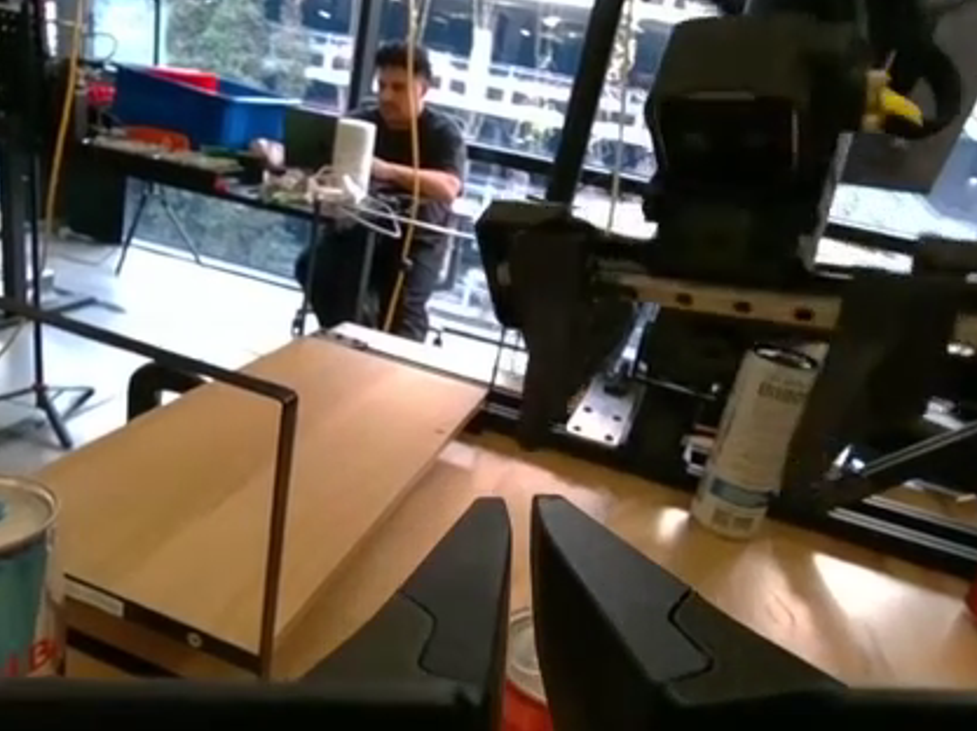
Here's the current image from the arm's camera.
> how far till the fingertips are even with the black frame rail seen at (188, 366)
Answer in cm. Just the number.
20.5
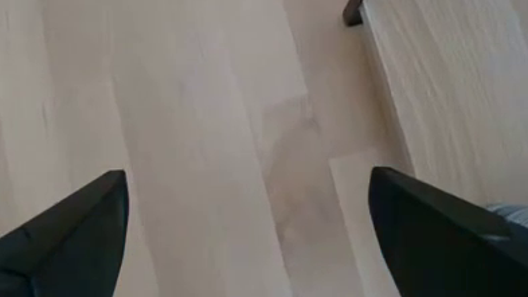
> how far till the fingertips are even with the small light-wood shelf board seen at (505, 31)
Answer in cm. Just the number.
17.3
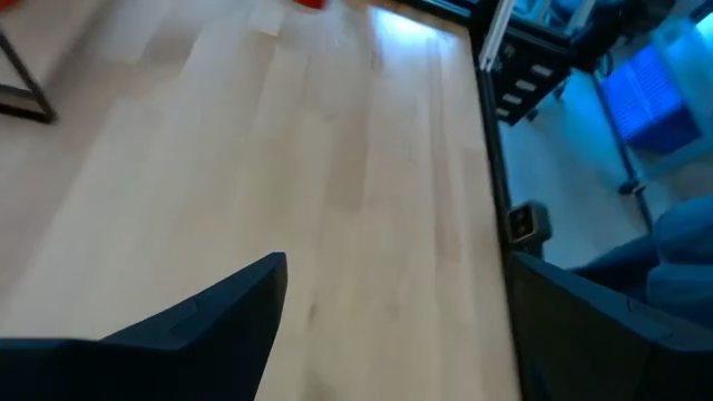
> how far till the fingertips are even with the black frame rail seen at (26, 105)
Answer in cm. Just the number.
24.4
